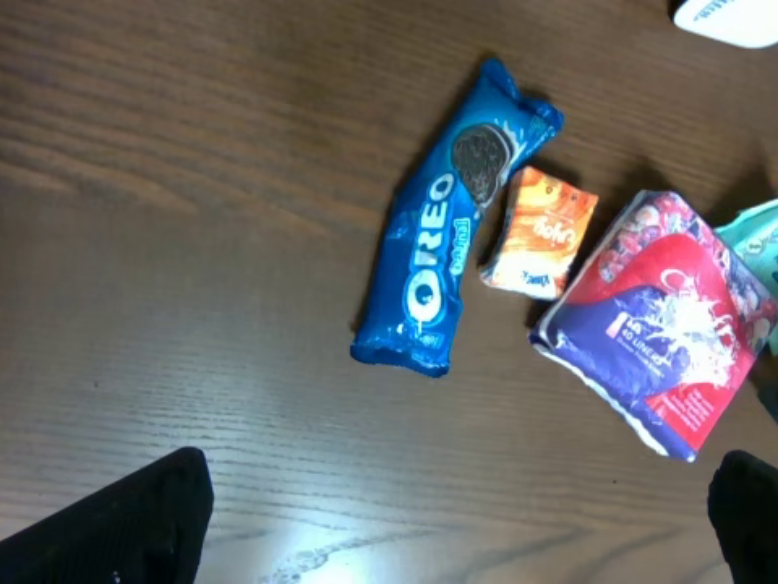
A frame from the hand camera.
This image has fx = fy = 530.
left/right shift for the blue packet at (503, 127):
Right: 1.0 inches
end effector lateral offset to the orange packet at (548, 211):
Right: 2.1 inches
the orange packet at (548, 211) offset from fingertips along pointing direction:
9.2 inches
vertical aim offset for the blue packet at (503, 127), gripper frame:
Up: 1.0 inches
TCP to the blue packet at (503, 127) along tool axis:
9.7 inches
